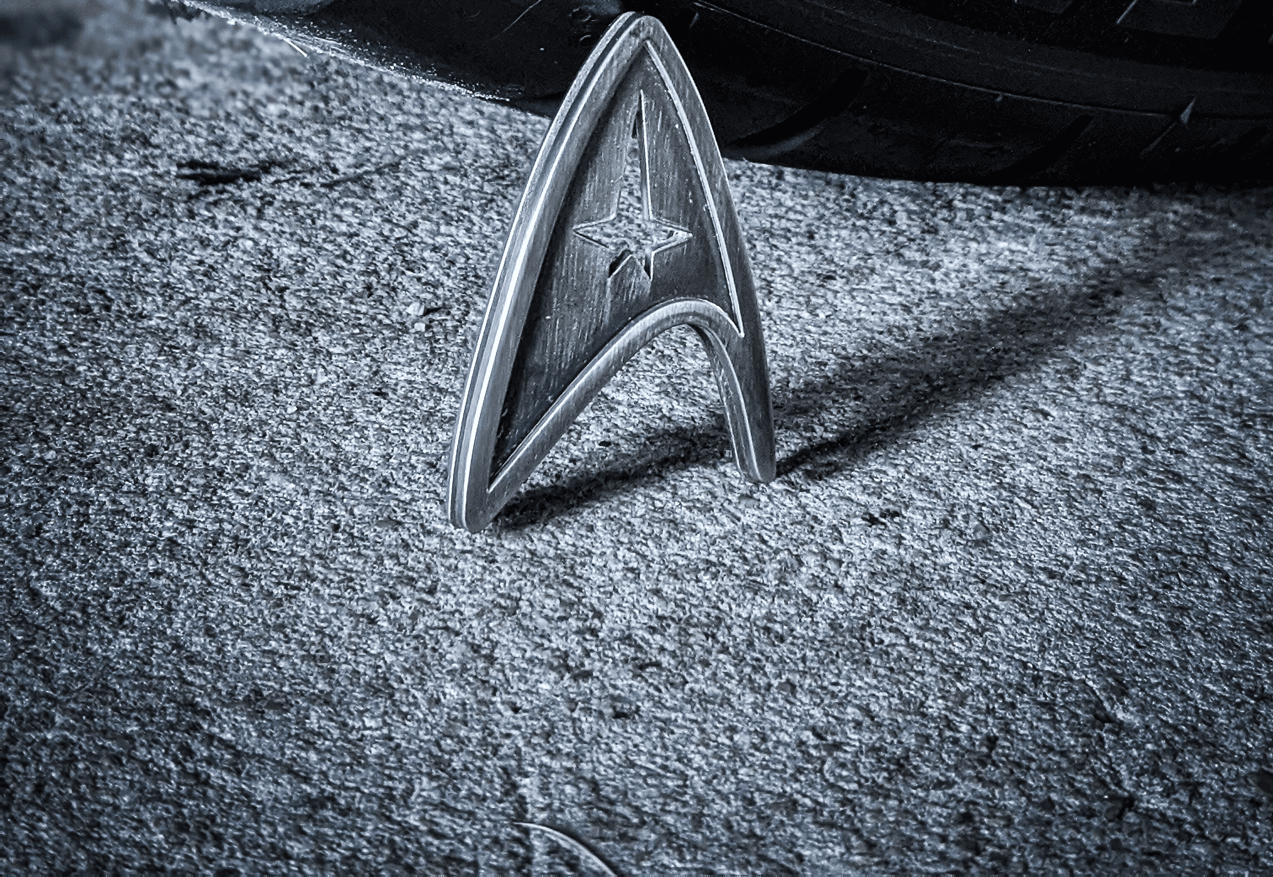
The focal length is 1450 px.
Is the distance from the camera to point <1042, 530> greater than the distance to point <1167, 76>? nope
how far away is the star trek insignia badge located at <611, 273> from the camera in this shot approx. 6.0 inches
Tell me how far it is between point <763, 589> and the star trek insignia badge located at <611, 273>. approx. 1.5 inches
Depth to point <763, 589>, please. approx. 6.2 inches
